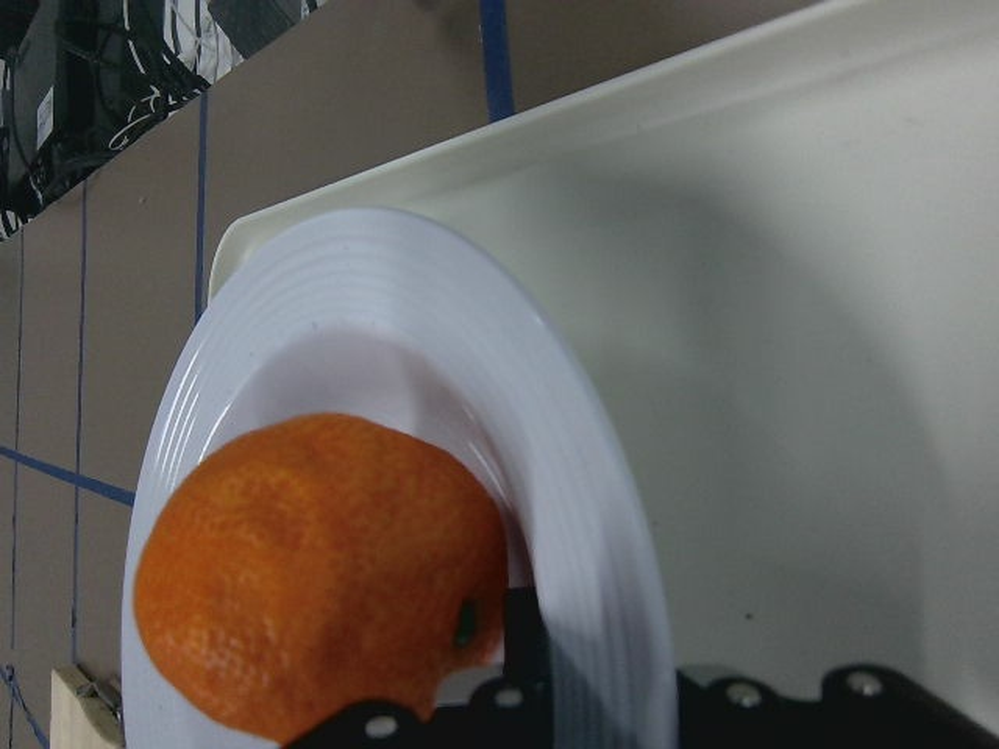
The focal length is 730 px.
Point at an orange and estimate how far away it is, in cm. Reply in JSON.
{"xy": [320, 573], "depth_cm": 13.8}
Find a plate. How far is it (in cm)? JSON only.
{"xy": [369, 312], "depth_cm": 16.3}
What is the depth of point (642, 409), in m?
0.185
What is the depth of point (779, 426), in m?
0.159
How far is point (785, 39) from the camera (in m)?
0.154
